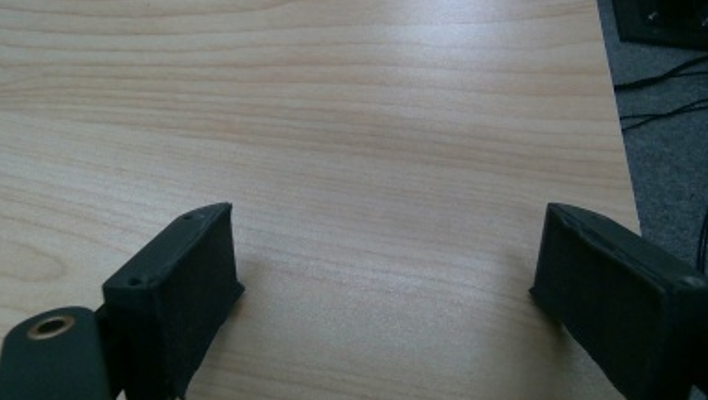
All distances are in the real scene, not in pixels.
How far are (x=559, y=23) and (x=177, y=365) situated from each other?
167mm

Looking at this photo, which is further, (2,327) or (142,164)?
(142,164)

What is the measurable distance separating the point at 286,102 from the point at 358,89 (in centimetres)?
2.5

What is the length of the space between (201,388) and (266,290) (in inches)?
1.04

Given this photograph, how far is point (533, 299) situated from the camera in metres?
0.10

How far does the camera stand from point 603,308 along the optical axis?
7.0cm

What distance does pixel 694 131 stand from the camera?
1000 mm

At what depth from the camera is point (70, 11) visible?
156 mm

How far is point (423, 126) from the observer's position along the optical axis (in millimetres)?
129

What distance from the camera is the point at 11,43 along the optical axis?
14.8cm

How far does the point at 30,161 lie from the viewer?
122 millimetres

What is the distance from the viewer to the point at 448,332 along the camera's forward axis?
9.8 cm

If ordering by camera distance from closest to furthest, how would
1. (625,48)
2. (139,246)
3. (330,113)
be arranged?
(139,246)
(330,113)
(625,48)

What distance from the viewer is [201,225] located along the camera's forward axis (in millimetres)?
75

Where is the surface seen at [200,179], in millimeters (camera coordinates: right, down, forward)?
(-46, -6, 119)

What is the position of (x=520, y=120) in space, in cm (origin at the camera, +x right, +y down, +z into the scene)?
(5.4, -2.6, 13.0)

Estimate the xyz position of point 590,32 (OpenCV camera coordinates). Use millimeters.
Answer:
(89, -63, 150)

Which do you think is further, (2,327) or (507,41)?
(507,41)

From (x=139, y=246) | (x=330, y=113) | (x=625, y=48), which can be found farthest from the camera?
(x=625, y=48)

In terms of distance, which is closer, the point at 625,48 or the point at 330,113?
the point at 330,113

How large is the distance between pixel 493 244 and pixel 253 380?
70 mm

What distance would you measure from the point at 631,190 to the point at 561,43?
63 millimetres

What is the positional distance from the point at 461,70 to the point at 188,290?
0.377 feet
